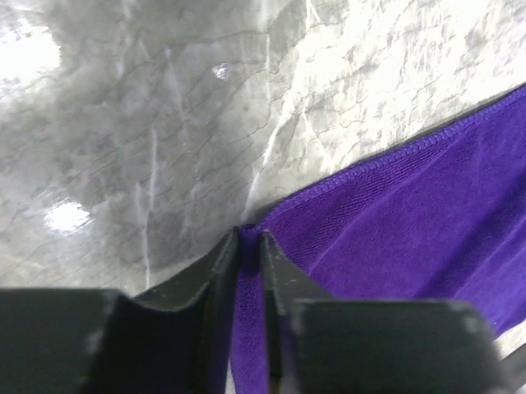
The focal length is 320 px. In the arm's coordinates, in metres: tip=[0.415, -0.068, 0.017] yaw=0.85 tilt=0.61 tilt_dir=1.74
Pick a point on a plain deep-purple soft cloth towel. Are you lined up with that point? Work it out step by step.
Plain deep-purple soft cloth towel: pixel (422, 221)
Where the gripper would land if it went straight down: (249, 237)
Gap right in the picture ≈ 0.117 m
Gap up in the picture ≈ -0.017 m (measured parallel to the ground, though from here the point appears above the landing spot)
Picture right, in the arm's axes = (cos(yaw), sin(yaw)) = (cos(0.85), sin(0.85)) = (0.660, 0.751)
Picture up, in the arm's axes = (-sin(yaw), cos(yaw)) = (-0.751, 0.660)
Move = gap right × picture right + gap up × picture up = 0.117 × (0.660, 0.751) + (-0.017) × (-0.751, 0.660) = (0.090, 0.077) m
Target = tip + move = (0.415, -0.068) + (0.090, 0.077) = (0.505, 0.009) m
Distance to move = √(0.090² + 0.077²) = 0.118 m
Lined up (within 0.02 m)? 0.118 ≥ 0.02, so no
